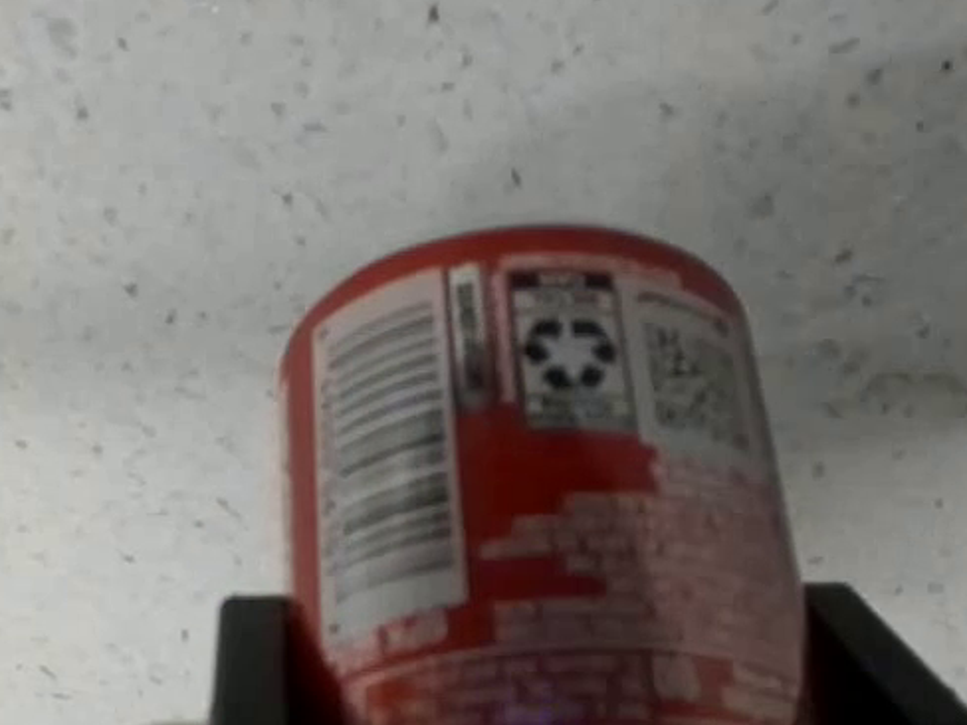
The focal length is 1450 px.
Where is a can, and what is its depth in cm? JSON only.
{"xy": [543, 545], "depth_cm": 13.8}
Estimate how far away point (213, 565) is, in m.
0.290
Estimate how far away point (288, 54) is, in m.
0.207
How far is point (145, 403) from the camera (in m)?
0.260
